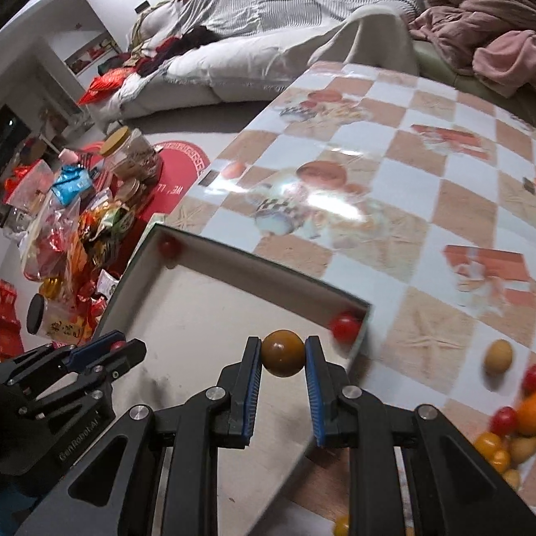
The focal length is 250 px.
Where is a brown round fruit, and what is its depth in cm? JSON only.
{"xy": [283, 353], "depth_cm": 10.5}
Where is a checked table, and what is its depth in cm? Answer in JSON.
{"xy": [411, 173], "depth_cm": 21.4}
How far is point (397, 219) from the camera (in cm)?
20.1
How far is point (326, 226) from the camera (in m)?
0.215
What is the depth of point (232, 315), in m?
0.203
